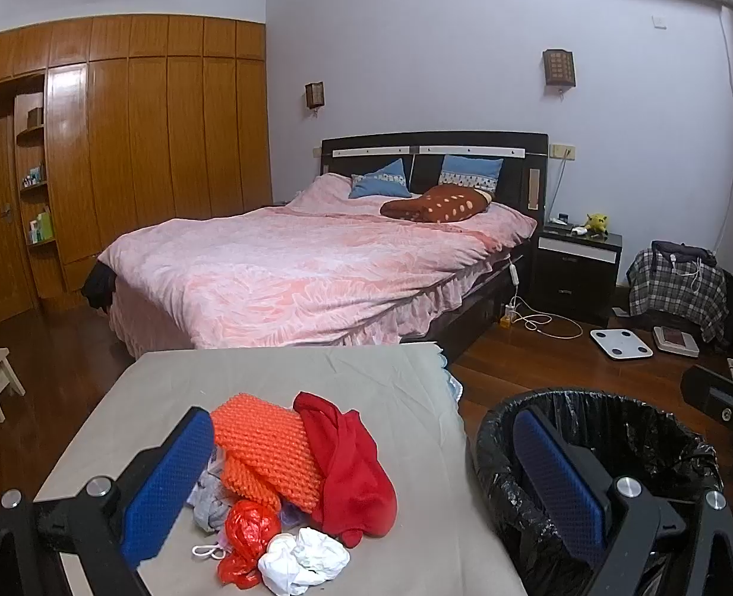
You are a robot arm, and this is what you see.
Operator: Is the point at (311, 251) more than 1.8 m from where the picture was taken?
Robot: No
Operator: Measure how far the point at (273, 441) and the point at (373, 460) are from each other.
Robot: Around 0.11 m
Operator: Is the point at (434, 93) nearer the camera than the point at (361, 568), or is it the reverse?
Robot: The point at (361, 568)
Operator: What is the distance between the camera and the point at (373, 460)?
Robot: Around 0.37 m
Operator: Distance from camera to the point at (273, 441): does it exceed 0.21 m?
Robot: Yes
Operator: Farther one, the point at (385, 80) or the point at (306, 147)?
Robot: The point at (306, 147)
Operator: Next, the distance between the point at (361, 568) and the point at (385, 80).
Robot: Around 3.06 m
